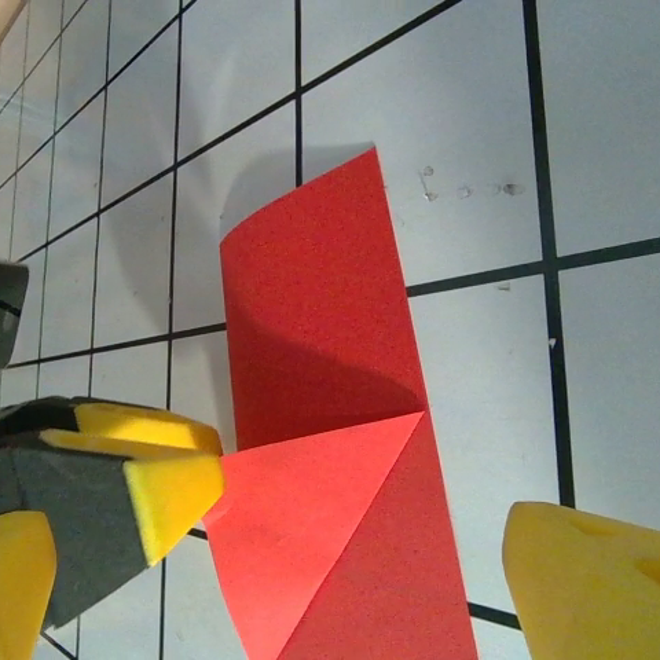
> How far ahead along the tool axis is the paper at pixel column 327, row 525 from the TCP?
About 8.3 cm.
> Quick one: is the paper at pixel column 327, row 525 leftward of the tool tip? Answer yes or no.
No.
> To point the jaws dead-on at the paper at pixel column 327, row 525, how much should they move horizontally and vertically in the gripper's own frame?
Right by 2.2 cm and down by 8.3 cm.
